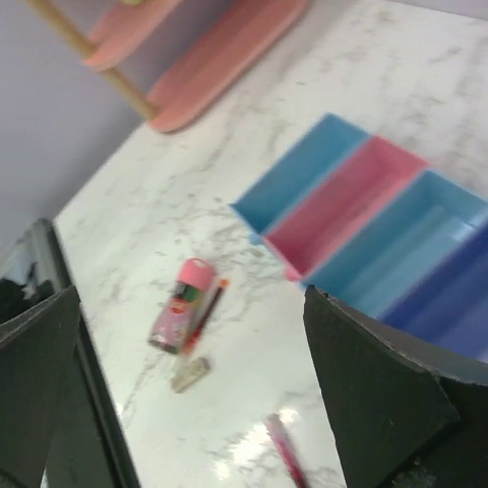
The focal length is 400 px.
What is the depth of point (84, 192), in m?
0.883
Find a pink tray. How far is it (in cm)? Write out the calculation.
Pixel: (378, 170)
Edge pixels: (282, 259), (402, 149)
Size in pixels = sqrt((402 - 282)^2 + (259 - 149)^2) = 163 px
True size: about 17.7 cm
Distance = focal length * true size / size in pixels = 400 * 17.7 / 163 = 43.4 cm
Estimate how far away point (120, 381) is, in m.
0.584
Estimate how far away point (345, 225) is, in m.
0.476
